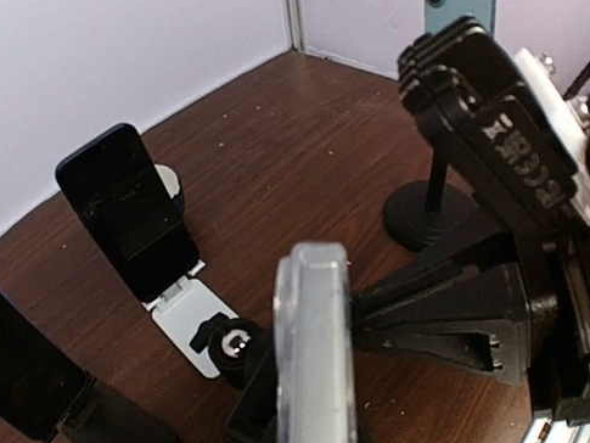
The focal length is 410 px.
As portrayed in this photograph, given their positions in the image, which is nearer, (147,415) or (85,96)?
(147,415)

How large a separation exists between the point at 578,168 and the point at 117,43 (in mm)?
700

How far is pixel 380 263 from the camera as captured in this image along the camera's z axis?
1.424ft

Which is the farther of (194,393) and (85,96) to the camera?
(85,96)

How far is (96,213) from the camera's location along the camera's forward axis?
0.925 feet

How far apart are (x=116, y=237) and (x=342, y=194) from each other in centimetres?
29.8

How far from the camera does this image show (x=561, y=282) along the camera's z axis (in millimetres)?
110

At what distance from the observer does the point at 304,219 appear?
0.491m

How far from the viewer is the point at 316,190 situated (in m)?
0.525

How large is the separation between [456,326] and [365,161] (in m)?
0.445

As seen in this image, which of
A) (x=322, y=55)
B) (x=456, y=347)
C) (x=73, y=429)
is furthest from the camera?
(x=322, y=55)

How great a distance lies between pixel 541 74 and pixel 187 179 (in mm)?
536

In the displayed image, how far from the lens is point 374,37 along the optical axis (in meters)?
0.763

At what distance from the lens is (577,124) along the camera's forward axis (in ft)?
0.238

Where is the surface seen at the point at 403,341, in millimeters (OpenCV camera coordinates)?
(44, 49, 159)

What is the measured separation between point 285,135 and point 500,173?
55.3cm

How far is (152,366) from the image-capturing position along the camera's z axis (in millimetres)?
375

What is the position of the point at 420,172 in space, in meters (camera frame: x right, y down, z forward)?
(0.168, -0.066, 0.527)

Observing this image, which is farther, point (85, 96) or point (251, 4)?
point (251, 4)

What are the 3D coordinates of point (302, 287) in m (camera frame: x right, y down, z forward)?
(0.001, 0.011, 0.068)

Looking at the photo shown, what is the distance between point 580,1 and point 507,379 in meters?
0.592

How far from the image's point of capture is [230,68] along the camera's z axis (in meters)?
0.801

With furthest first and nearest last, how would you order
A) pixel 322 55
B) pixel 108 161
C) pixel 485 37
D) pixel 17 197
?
pixel 322 55 > pixel 17 197 > pixel 108 161 > pixel 485 37
